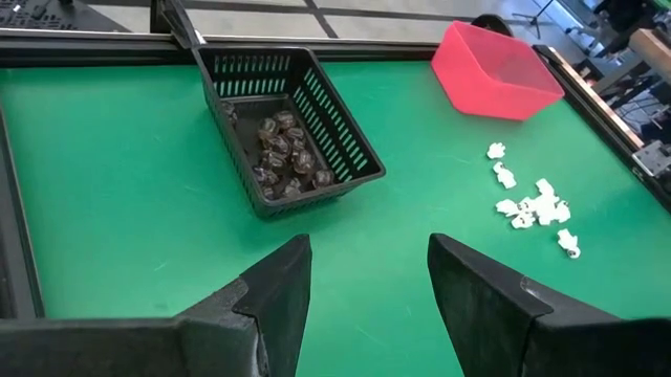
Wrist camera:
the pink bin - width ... 19 cm
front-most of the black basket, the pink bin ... the black basket
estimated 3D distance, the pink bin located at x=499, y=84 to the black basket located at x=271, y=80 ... 29 cm
